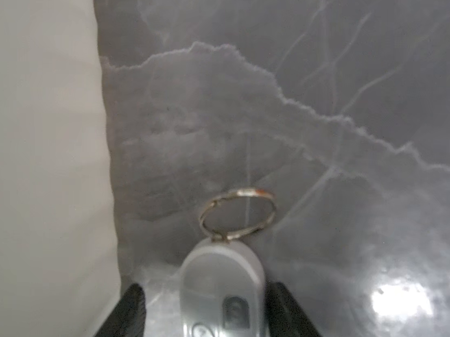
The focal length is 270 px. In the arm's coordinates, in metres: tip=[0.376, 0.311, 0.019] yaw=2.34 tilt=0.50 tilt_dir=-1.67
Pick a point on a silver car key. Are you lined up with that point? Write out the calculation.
Silver car key: pixel (221, 327)
Going straight down, the gripper lands at: (197, 299)
Gap right in the picture ≈ 0.010 m
Gap up in the picture ≈ -0.003 m
Picture right, in the arm's axes = (cos(yaw), sin(yaw)) = (cos(2.34), sin(2.34)) = (-0.696, 0.718)
Picture up, in the arm's axes = (-sin(yaw), cos(yaw)) = (-0.718, -0.696)
Move = gap right × picture right + gap up × picture up = 0.010 × (-0.696, 0.718) + (-0.003) × (-0.718, -0.696) = (-0.005, 0.009) m
Target = tip + move = (0.376, 0.311) + (-0.005, 0.009) = (0.371, 0.320) m
Length of the move = √((-0.005)² + 0.009²) = 0.010 m
Lined up (within 0.02 m)? 0.010 < 0.02, so yes
